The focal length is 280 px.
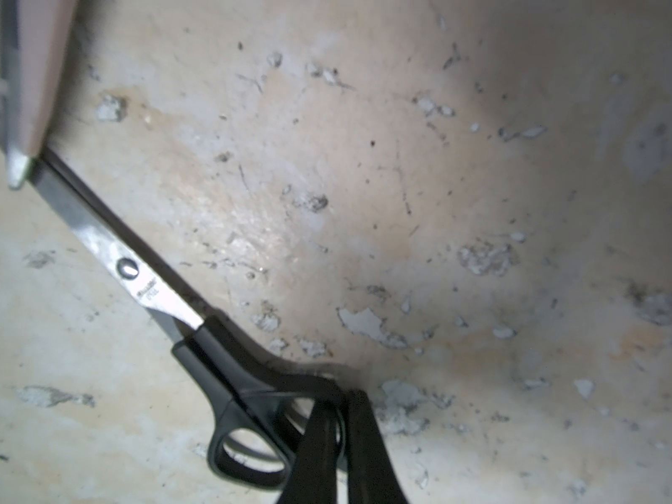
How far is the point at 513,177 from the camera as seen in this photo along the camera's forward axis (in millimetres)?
69

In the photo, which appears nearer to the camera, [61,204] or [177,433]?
[61,204]

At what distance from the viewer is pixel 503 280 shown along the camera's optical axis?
0.08 m

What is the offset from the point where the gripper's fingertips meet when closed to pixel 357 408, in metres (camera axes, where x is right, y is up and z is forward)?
(0.006, 0.002, -0.005)

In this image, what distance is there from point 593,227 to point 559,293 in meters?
0.02

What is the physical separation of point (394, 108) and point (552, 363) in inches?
3.33

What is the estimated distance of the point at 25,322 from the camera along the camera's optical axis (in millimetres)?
88

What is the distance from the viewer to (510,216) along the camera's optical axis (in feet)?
0.24

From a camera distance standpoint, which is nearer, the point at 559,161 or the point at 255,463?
the point at 559,161

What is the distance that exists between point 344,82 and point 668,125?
0.07 metres

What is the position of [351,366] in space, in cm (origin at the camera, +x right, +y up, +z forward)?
(0.5, -3.3, 8.8)

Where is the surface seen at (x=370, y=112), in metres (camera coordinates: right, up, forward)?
(0.008, 0.030, 0.065)

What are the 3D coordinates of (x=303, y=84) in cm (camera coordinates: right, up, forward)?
(-0.7, 3.6, 6.4)

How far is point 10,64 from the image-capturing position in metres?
0.06

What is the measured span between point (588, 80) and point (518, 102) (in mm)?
15

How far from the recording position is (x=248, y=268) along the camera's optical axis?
3.14 inches

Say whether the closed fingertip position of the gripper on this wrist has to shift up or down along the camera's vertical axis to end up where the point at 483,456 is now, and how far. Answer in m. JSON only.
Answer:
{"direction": "down", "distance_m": 0.018}

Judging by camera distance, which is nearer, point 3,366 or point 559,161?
point 559,161

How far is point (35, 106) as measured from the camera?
2.56 inches

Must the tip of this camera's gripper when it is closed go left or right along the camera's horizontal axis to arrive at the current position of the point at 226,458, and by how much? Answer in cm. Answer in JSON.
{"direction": "left", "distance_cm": 4.1}

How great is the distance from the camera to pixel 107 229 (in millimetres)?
76

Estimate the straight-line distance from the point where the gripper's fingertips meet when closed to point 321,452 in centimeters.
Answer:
2.2

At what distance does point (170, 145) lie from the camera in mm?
69

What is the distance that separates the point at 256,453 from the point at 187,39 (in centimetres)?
12.0

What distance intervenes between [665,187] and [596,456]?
3.40 inches
